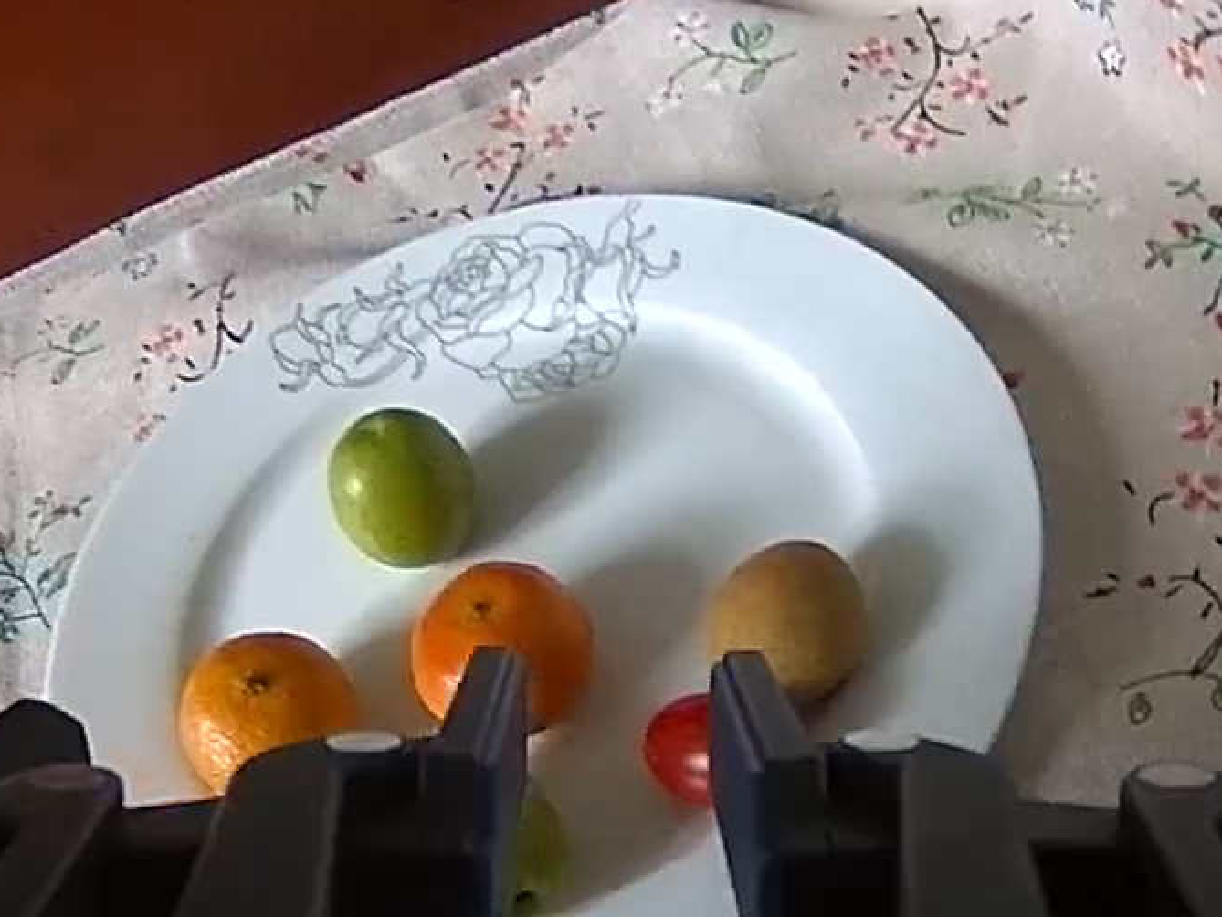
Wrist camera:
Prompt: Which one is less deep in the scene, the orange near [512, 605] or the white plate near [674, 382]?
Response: orange

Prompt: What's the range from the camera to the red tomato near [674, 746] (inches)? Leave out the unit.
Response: 8.6

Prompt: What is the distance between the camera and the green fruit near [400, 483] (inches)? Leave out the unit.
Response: 10.4

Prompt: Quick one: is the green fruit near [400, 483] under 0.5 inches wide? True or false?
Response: False.

